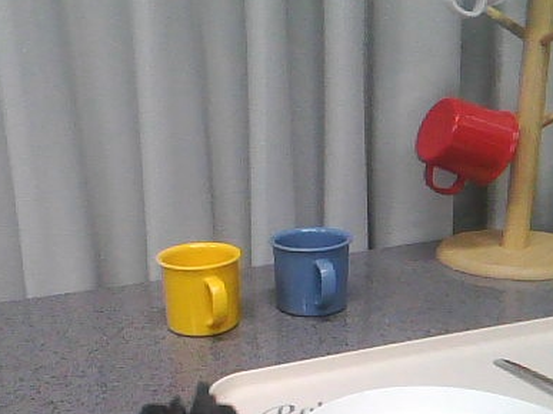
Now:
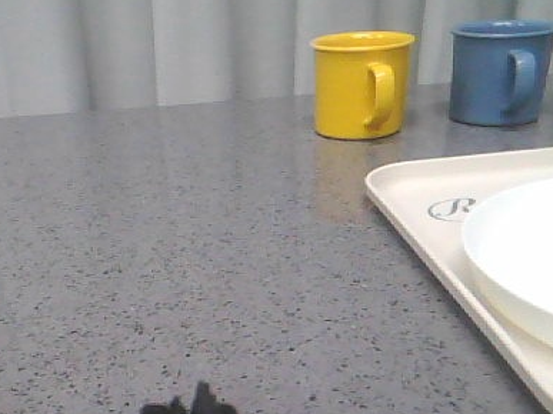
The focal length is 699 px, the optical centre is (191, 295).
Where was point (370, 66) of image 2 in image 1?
[207, 281]
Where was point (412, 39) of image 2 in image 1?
[239, 252]
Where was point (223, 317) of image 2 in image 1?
out of view
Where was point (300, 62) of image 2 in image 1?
[152, 253]
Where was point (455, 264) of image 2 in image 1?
out of view
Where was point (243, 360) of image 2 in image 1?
out of view
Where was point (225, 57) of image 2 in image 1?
[85, 254]
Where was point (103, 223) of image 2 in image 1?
out of view
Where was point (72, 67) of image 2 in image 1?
out of view
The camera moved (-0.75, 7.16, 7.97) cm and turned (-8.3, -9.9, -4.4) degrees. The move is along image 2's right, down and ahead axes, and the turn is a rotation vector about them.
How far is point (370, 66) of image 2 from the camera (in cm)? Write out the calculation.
Same point in image 1: (207, 281)
Lens distortion: small
Without the rotation = (207, 281) rotated by (8.3, 9.9, 4.4) degrees = (336, 183)
Shift in y = 183 - 66 = 117 px
Pixels from centre = 183 - 295 = -112 px
Depth = (focal length * move down - pixels from centre * move ahead) / shift = (699 * 7.16 - (-112) * 7.97) / 117 = (5004.84 - (-892.64)) / 117 = 5897.48 / 117 = 50.4 cm
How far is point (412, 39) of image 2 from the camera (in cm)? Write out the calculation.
Same point in image 1: (239, 252)
Lens distortion: small
Without the rotation = (239, 252) rotated by (8.3, 9.9, 4.4) degrees = (373, 155)
Shift in y = 155 - 39 = 116 px
Pixels from centre = 155 - 295 = -140 px
Depth = (focal length * move down - pixels from centre * move ahead) / shift = (699 * 7.16 - (-140) * 7.97) / 116 = (5004.84 - (-1115.8)) / 116 = 6120.64 / 116 = 52.8 cm
